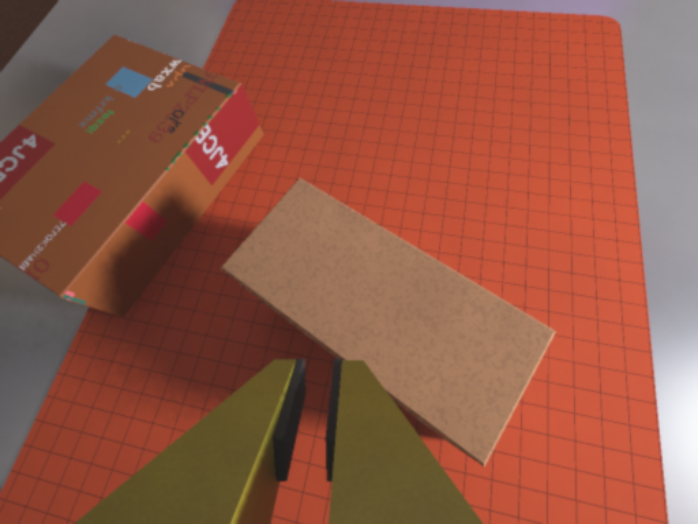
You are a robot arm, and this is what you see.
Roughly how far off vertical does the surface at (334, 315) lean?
~90°
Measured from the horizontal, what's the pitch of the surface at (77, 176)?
~0°
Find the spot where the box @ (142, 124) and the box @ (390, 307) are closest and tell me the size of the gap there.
~0.08 m
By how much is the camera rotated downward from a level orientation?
~68°
